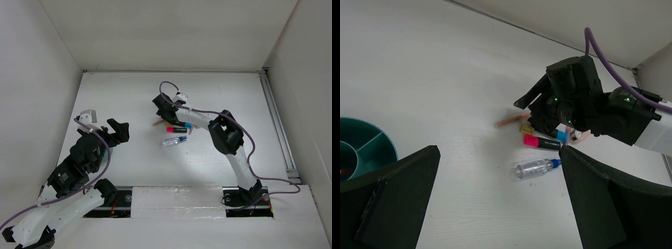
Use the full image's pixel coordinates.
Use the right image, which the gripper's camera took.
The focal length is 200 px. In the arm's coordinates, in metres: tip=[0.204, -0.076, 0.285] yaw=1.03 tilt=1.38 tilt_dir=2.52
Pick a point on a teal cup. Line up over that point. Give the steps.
Teal cup: at (389, 146)
Where the gripper would land: (446, 198)
Offset right in the image ~ -0.103 m
Offset up in the image ~ 0.062 m
Image right, in the arm's axes = (cos(yaw), sin(yaw)) = (cos(1.03), sin(1.03)) = (0.515, 0.857)
Image up, in the arm's axes = (-sin(yaw), cos(yaw)) = (-0.857, 0.515)
Move = offset right * image right + offset up * image up = -0.103 * (0.515, 0.857) + 0.062 * (-0.857, 0.515) = (-0.106, -0.056) m
Target = tip + move = (0.204, -0.076) + (-0.106, -0.056) = (0.098, -0.132) m
Length of the move = sqrt((-0.106)**2 + (-0.056)**2) = 0.120 m
Already lined up (within 0.02 m)? 0.120 >= 0.02, so no
